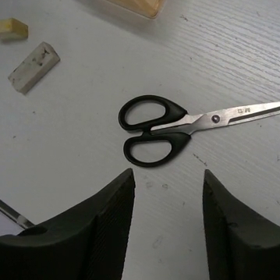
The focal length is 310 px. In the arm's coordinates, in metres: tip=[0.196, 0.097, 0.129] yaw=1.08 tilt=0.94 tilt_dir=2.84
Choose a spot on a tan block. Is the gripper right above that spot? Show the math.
Tan block: pixel (7, 28)
Going straight down, the gripper lands at: (209, 164)
Error right in the image ≈ -0.194 m
Error up in the image ≈ 0.129 m
Image right, in the arm's axes = (cos(yaw), sin(yaw)) = (cos(1.08), sin(1.08)) = (0.471, 0.882)
Image up, in the arm's axes = (-sin(yaw), cos(yaw)) = (-0.882, 0.471)
Move = error right × image right + error up × image up = -0.194 × (0.471, 0.882) + 0.129 × (-0.882, 0.471) = (-0.205, -0.110) m
Goal = tip + move = (0.196, 0.097) + (-0.205, -0.110) = (-0.009, -0.013) m
Length of the move = √((-0.205)² + (-0.110)²) = 0.233 m
Lined up (within 0.02 m)? 0.233 ≥ 0.02, so no
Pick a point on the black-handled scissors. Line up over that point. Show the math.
Black-handled scissors: pixel (165, 125)
Going straight down, the gripper lands at: (209, 164)
Error right in the image ≈ -0.038 m
Error up in the image ≈ 0.034 m
Image right, in the arm's axes = (cos(yaw), sin(yaw)) = (cos(1.08), sin(1.08)) = (0.471, 0.882)
Image up, in the arm's axes = (-sin(yaw), cos(yaw)) = (-0.882, 0.471)
Move = error right × image right + error up × image up = -0.038 × (0.471, 0.882) + 0.034 × (-0.882, 0.471) = (-0.048, -0.018) m
Goal = tip + move = (0.196, 0.097) + (-0.048, -0.018) = (0.148, 0.079) m
Length of the move = √((-0.048)² + (-0.018)²) = 0.051 m
Lined up before the move (within 0.02 m)? 0.051 ≥ 0.02, so no
